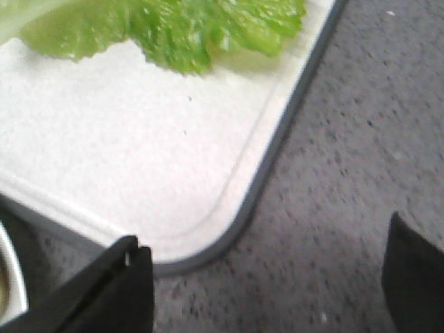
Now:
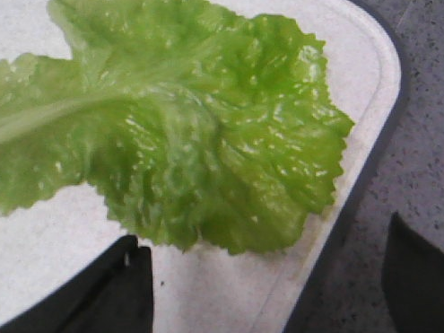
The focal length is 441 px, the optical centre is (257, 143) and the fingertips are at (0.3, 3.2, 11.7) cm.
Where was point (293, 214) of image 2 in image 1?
[274, 39]
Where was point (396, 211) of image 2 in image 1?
[353, 55]
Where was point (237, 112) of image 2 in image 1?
out of view
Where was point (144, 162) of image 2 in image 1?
[165, 24]
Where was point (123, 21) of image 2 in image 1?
out of view
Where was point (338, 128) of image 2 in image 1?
out of view
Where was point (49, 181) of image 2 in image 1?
[102, 37]
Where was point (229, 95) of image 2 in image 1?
out of view
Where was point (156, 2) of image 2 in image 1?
out of view
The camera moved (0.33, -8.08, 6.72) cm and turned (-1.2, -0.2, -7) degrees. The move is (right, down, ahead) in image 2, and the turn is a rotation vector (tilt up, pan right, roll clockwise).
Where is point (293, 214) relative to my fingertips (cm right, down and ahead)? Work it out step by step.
Same point in image 1: (274, 39)
Lens distortion: small
Corrected for the turn = (274, 39) rotated by (1.2, 0.2, 7) degrees = (289, 32)
Parallax in y = 32 − 214 = -182 px
Pixels from centre = 32 − 143 = -111 px
Depth = (focal length × move down − pixels from centre × move ahead) ÷ parallax = (441 × (-8.08) − (-111) × 6.72) ÷ (-182) = (-3563.28 − (-745.92)) ÷ (-182) = -2817.36 ÷ (-182) = 15.5 cm
Right of the camera = (x − centre x) × depth ÷ focal length = (293 − 257) × 15.5 ÷ 441 = 1.3 cm
Down from the camera = (y − centre y) × depth ÷ focal length = (214 − 143) × 15.5 ÷ 441 = 2.5 cm
Offset = (right, down, depth) − fingertips = (1.3, 2.5, 15.5) − (0.3, 3.2, 11.7) = (1.0, -0.7, 3.8) cm
Between the fingers? no
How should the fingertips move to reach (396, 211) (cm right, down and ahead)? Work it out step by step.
Same point in image 1: (353, 55)
Lens distortion: small
Corrected for the turn = (353, 55) rotated by (1.2, 0.2, 7) degrees = (366, 58)
Parallax in y = 58 − 211 = -153 px
Pixels from centre = 58 − 143 = -85 px
Depth = (focal length × move down − pixels from centre × move ahead) ÷ parallax = (441 × (-8.08) − (-85) × 6.72) ÷ (-153) = (-3563.28 − (-571.2)) ÷ (-153) = -2992.08 ÷ (-153) = 19.6 cm
Right of the camera = (x − centre x) × depth ÷ focal length = (396 − 257) × 19.6 ÷ 441 = 6.2 cm
Down from the camera = (y − centre y) × depth ÷ focal length = (211 − 143) × 19.6 ÷ 441 = 3.0 cm
Offset = (right, down, depth) − fingertips = (6.2, 3.0, 19.6) − (0.3, 3.2, 11.7) = (5.9, -0.2, 7.9) cm
Between the fingers? no
